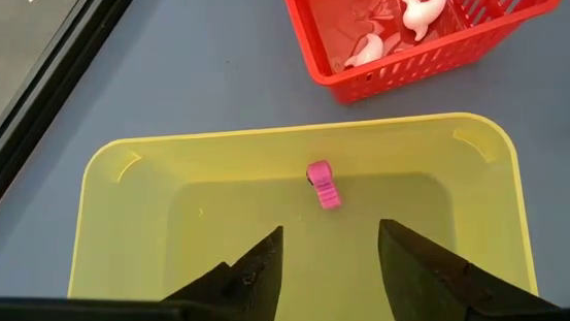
**Question:** Taking x to grow rightward, would the offset dx = x_centre - x_object for the yellow bin located at (145, 196) be negative or positive?
**Answer:** positive

**Question:** For the yellow bin located at (145, 196) to come early in a sideways sweep across the picture, which side should the sweep start on, left or right?
**Answer:** left

